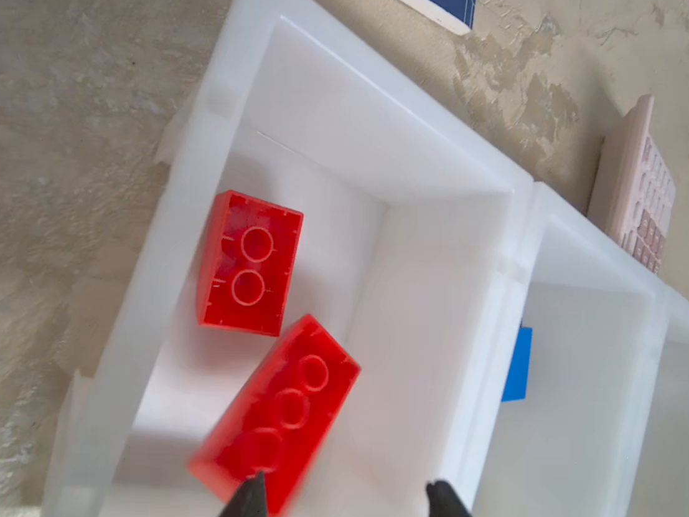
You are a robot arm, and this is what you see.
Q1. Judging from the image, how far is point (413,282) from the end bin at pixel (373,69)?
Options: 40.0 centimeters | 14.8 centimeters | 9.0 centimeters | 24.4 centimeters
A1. 9.0 centimeters

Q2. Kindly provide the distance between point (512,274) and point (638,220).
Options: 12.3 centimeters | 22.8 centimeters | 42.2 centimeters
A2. 22.8 centimeters

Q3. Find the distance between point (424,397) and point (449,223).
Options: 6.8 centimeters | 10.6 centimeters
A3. 6.8 centimeters

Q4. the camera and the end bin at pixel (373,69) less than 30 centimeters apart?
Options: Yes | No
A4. Yes

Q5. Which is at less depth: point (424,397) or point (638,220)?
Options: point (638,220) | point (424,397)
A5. point (424,397)

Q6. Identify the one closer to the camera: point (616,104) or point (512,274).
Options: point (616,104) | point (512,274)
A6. point (512,274)

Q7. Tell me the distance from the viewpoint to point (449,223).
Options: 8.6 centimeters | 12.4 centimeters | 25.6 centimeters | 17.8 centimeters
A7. 17.8 centimeters

